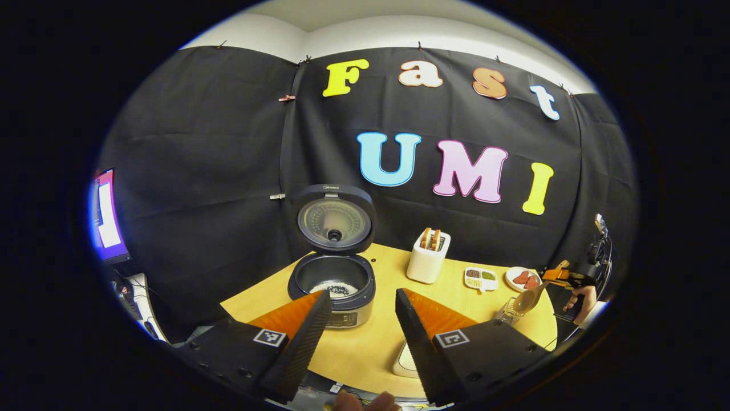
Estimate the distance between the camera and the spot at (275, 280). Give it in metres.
0.587 meters
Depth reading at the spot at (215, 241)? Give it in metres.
0.687 meters
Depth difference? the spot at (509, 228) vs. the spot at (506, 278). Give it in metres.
0.173 meters
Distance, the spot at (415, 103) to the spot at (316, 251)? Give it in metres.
0.895 meters
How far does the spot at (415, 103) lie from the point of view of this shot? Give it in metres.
0.779 meters
